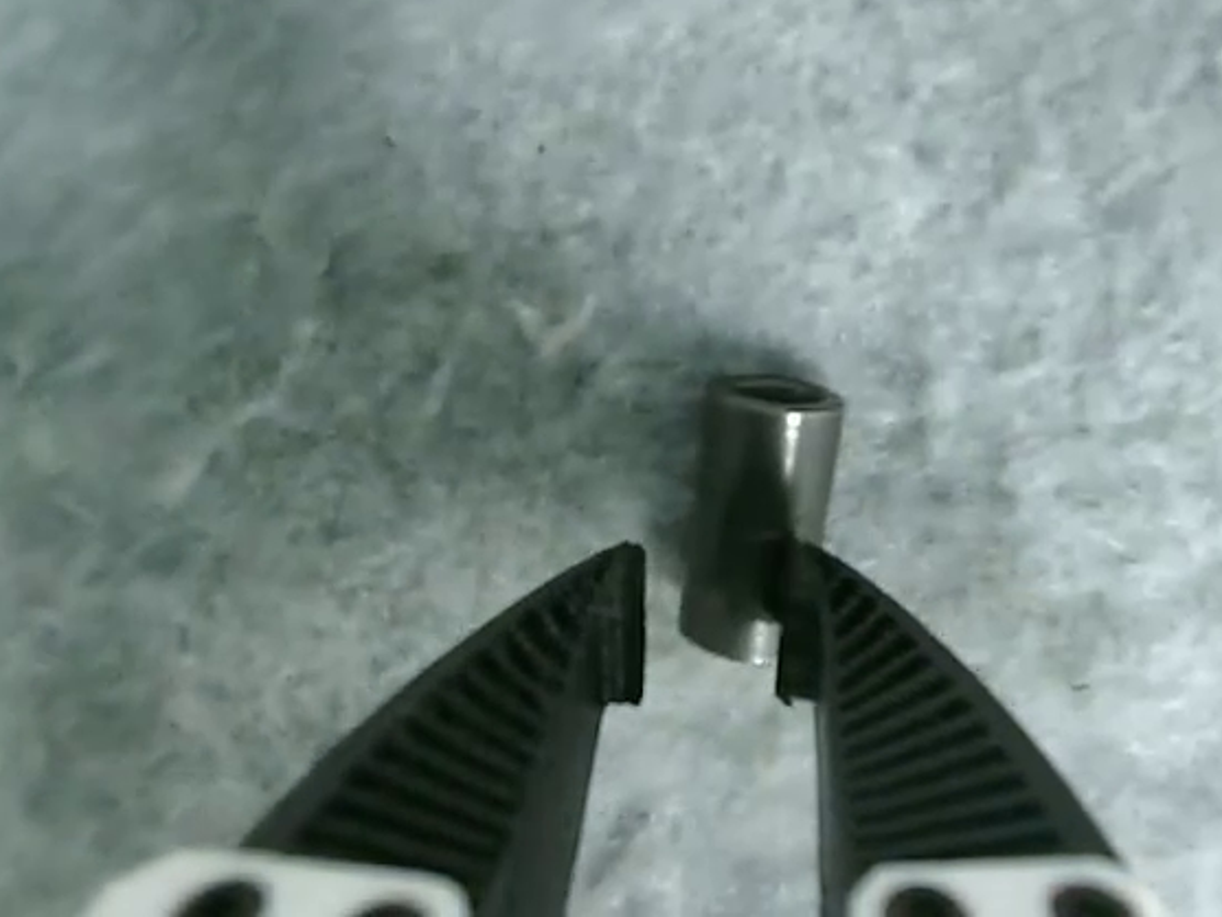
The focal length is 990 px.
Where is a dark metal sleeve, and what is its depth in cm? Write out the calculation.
Location: (771, 439)
Opposite edges: (742, 659), (777, 378)
Span in the image = √((777 - 742)² + (659 - 378)²) = 283 px
Actual span ≈ 3.6 cm
Depth = focal length × actual span / span in the image = 990 × 3.6 / 283 = 12.6 cm
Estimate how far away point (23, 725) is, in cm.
15.9
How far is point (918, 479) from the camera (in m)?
0.137
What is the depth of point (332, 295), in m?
0.140
